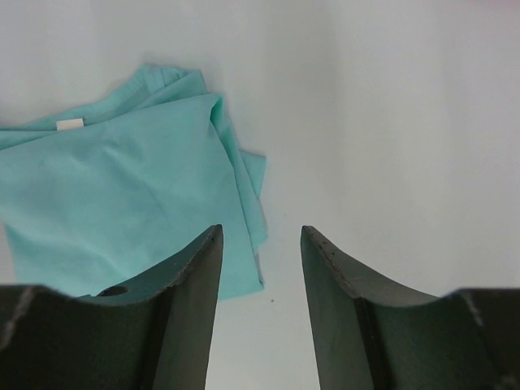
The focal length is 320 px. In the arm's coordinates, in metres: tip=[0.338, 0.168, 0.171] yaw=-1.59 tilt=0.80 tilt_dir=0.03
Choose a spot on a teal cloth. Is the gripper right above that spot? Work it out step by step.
Teal cloth: at (107, 197)
Where the gripper would land: (270, 200)
Error right in the picture ≈ -0.141 m
Error up in the picture ≈ 0.005 m
Picture right, in the arm's axes = (cos(yaw), sin(yaw)) = (cos(-1.59), sin(-1.59)) = (-0.019, -1.000)
Picture up, in the arm's axes = (-sin(yaw), cos(yaw)) = (1.000, -0.019)
Move = error right × picture right + error up × picture up = -0.141 × (-0.019, -1.000) + 0.005 × (1.000, -0.019) = (0.008, 0.141) m
Target = tip + move = (0.338, 0.168) + (0.008, 0.141) = (0.346, 0.309) m
Length of the move = √(0.008² + 0.141²) = 0.141 m
Lined up (within 0.02 m)? 0.141 ≥ 0.02, so no
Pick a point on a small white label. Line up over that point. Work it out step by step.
Small white label: at (71, 123)
Where the gripper would land: (270, 200)
Error right in the picture ≈ -0.184 m
Error up in the picture ≈ 0.071 m
Picture right, in the arm's axes = (cos(yaw), sin(yaw)) = (cos(-1.59), sin(-1.59)) = (-0.019, -1.000)
Picture up, in the arm's axes = (-sin(yaw), cos(yaw)) = (1.000, -0.019)
Move = error right × picture right + error up × picture up = -0.184 × (-0.019, -1.000) + 0.071 × (1.000, -0.019) = (0.074, 0.183) m
Target = tip + move = (0.338, 0.168) + (0.074, 0.183) = (0.412, 0.351) m
Length of the move = √(0.074² + 0.183²) = 0.197 m
Already lined up (within 0.02 m)? 0.197 ≥ 0.02, so no
